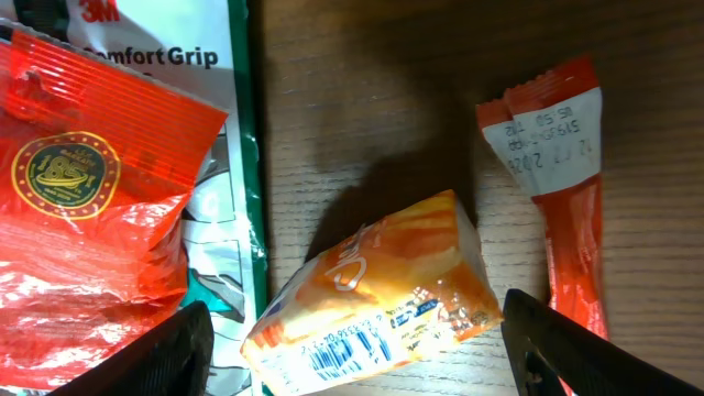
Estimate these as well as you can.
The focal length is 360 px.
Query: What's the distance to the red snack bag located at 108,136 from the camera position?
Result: Roughly 10.4 centimetres.
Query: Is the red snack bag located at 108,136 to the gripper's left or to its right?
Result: Left.
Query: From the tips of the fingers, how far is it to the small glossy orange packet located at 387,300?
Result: Roughly 1.3 centimetres.
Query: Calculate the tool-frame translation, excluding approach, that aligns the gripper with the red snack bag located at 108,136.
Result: Left 7.1 centimetres, up 4.4 centimetres.
